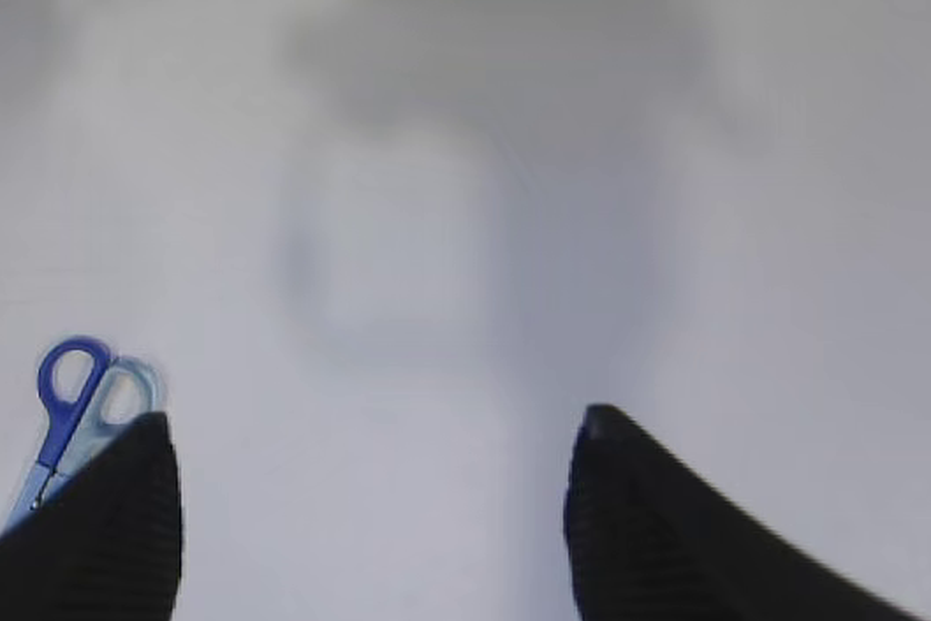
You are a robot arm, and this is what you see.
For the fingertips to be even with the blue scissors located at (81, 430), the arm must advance 21.0 centimetres.
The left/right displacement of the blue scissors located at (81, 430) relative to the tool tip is 11.9 centimetres to the left.
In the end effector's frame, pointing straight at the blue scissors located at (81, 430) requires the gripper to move down.
